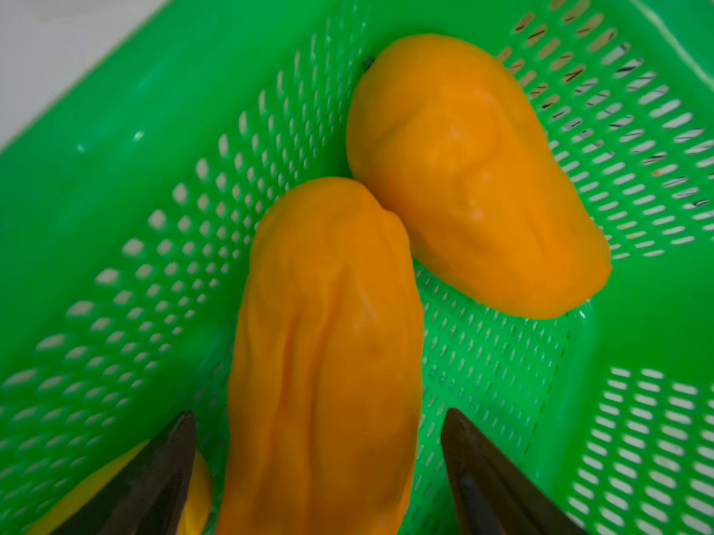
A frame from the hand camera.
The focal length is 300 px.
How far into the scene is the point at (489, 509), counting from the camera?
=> roughly 84 mm
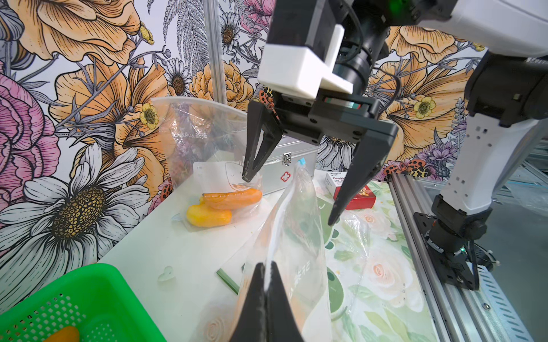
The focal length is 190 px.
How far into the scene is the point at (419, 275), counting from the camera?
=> roughly 439 mm
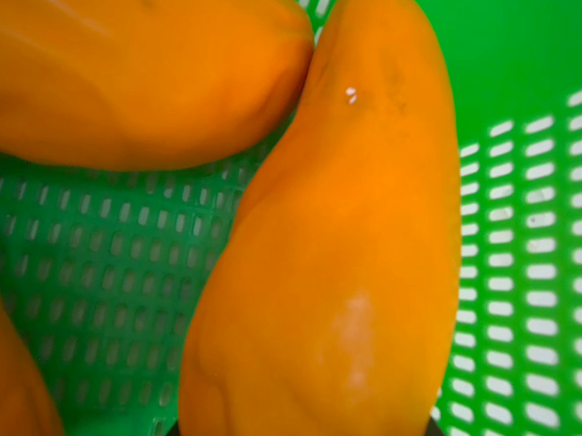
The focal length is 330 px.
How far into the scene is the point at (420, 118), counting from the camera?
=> roughly 71 mm
